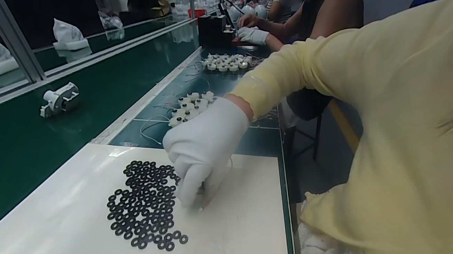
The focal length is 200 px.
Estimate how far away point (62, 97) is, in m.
0.494
